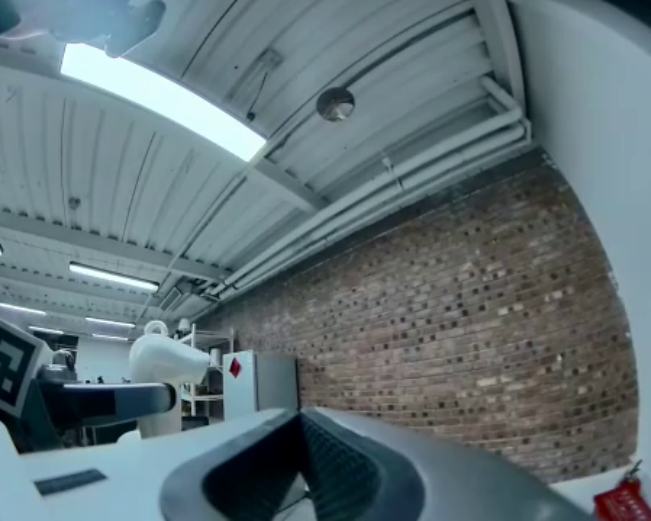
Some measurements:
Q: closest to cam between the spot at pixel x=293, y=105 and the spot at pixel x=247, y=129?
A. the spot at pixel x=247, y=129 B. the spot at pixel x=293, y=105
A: A
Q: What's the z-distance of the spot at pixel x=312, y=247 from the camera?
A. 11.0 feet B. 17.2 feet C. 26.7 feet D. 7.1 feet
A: D
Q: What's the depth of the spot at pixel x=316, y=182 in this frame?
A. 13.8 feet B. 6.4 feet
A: B
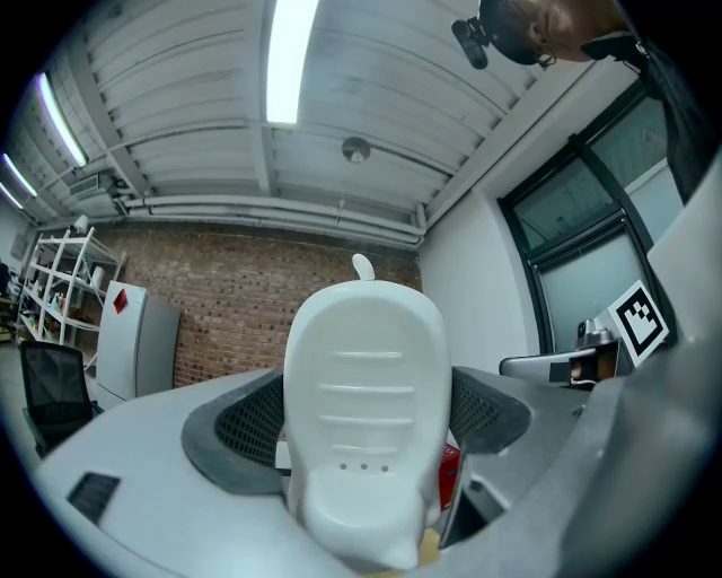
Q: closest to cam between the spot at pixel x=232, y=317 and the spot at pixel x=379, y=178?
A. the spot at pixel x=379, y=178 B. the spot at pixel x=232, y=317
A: B
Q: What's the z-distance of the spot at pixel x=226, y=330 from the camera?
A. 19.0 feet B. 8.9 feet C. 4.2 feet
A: C
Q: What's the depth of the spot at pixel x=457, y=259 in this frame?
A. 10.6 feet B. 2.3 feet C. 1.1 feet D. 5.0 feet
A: D
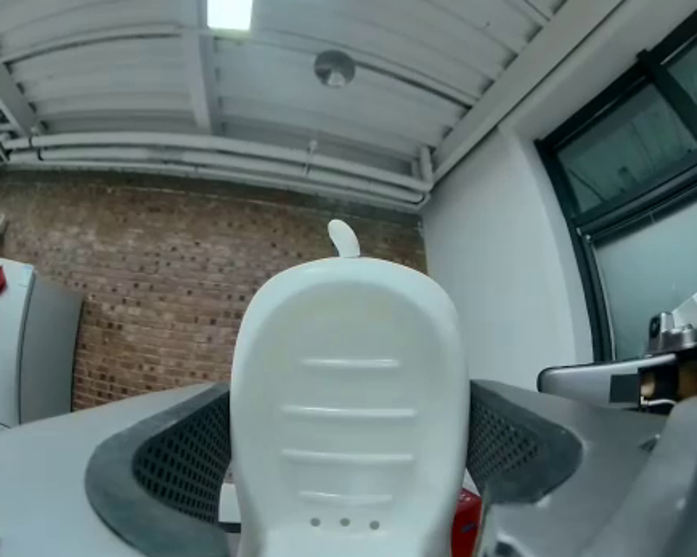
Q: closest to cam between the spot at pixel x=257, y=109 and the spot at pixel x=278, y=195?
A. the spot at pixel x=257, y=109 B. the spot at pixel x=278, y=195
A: A
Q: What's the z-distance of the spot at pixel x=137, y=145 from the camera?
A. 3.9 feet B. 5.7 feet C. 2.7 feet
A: A
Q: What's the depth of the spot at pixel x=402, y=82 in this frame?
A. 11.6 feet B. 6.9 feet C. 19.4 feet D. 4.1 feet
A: D
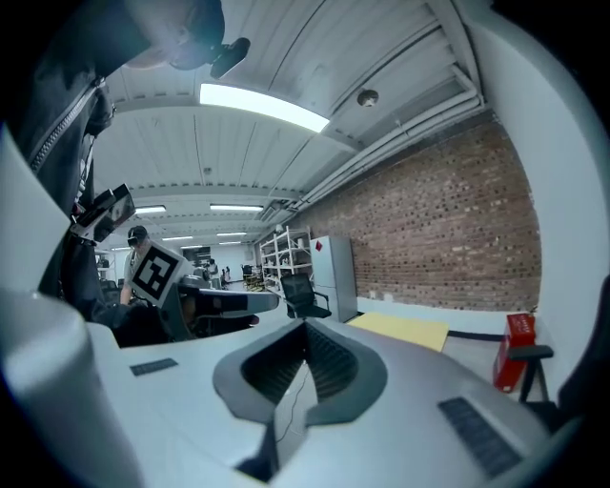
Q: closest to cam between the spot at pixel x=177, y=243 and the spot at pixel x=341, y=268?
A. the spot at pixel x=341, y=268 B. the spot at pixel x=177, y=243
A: A
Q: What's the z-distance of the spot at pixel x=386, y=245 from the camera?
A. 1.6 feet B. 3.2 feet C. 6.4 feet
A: C
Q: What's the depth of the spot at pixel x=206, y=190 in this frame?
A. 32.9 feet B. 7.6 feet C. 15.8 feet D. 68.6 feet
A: B
